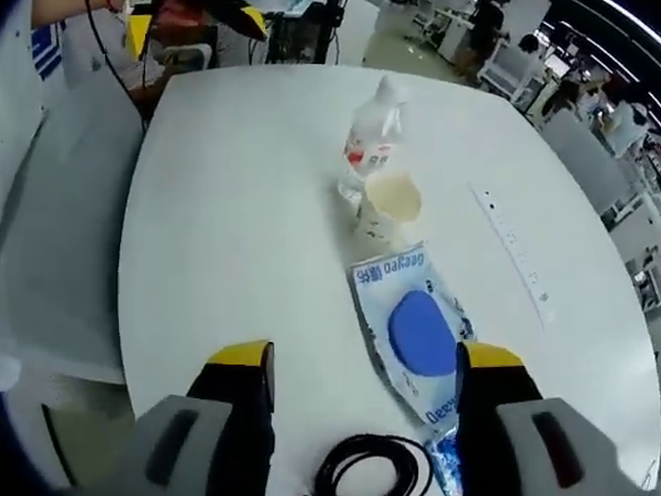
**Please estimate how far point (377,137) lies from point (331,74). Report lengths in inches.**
Around 16.8 in, point to point.

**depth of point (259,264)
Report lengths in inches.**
It's roughly 11.6 in from the lens.

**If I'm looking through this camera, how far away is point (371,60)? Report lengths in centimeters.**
Point (371,60) sits about 236.3 cm away.

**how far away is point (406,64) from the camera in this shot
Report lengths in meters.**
I'd say 2.539 m.

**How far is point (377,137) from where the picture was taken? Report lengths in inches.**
Point (377,137) sits about 10.2 in away.

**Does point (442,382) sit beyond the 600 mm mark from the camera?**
nope

